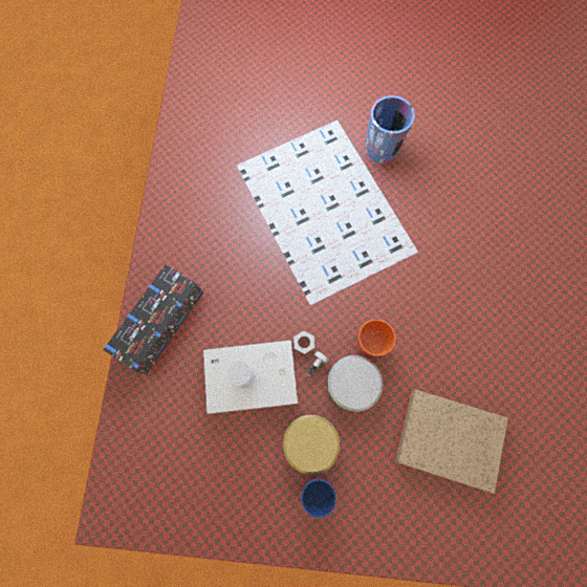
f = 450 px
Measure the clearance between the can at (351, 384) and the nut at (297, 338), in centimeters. Approx. 4.2cm
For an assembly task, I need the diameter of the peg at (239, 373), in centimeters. Approx. 3.4cm
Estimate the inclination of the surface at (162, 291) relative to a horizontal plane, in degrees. Approx. 0°
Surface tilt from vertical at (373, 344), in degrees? Approx. 90°
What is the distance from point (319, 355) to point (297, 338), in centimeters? Approx. 4.6cm
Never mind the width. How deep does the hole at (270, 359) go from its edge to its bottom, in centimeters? Approx. 0.4cm
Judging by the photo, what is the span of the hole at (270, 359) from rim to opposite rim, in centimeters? Approx. 2.3cm
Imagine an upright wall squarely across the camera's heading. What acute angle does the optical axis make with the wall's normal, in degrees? Approx. 75°
